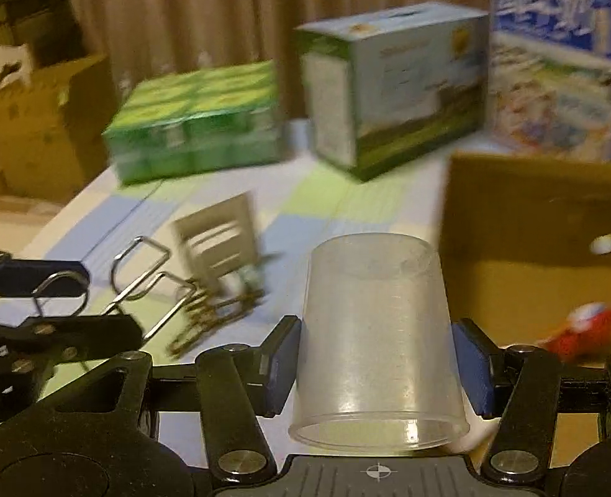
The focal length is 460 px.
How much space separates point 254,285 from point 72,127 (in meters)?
1.020

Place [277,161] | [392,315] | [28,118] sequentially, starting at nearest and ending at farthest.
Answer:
[392,315], [277,161], [28,118]

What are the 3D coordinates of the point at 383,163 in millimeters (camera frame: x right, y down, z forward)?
(107, -117, 632)

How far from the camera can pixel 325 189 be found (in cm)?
62.3

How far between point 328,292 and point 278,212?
465 millimetres

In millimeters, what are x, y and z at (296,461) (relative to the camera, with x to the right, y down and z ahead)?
(-2, 30, 61)

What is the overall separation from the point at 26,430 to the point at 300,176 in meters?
0.613

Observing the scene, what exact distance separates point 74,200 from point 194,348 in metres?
0.405

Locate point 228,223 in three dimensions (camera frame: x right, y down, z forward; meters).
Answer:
(-0.079, -0.025, 0.474)

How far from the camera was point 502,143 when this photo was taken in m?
0.661

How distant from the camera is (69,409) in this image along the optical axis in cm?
7.4

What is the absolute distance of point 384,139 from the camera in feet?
1.997

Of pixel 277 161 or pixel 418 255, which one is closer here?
pixel 418 255

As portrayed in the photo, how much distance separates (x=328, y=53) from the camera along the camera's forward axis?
1.817 feet

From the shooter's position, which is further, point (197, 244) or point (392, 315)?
point (197, 244)

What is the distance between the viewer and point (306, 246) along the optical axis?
0.535 m

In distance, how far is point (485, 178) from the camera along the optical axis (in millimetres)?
408

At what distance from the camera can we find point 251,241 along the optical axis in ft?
1.608

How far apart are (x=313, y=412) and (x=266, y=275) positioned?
0.388m

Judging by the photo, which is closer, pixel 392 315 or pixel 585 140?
pixel 392 315

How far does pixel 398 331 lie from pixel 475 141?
0.641 meters

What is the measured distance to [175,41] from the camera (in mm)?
1681

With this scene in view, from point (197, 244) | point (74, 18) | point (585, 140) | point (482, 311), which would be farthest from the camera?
point (74, 18)
